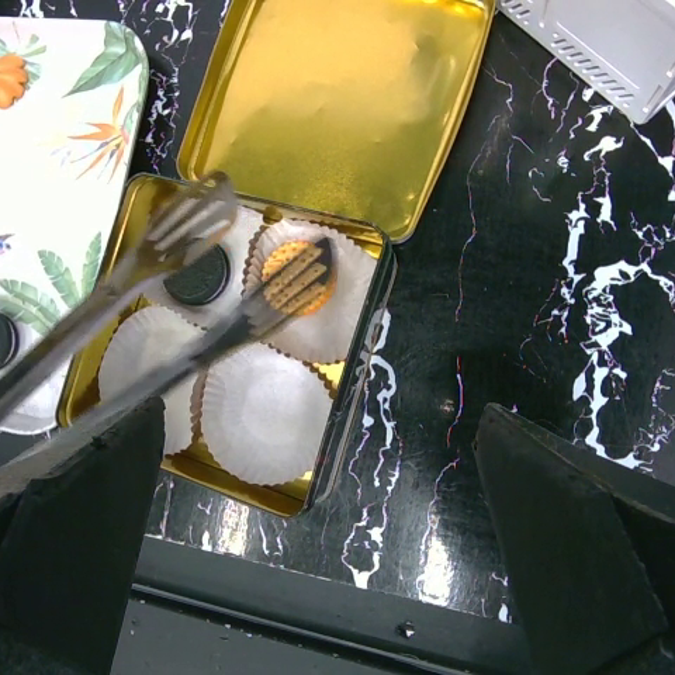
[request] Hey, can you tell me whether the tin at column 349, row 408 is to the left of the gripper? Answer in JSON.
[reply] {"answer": false}
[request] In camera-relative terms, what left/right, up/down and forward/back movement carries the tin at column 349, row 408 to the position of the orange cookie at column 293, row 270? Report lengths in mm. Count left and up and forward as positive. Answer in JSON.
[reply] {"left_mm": 34, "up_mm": 83, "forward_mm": 18}
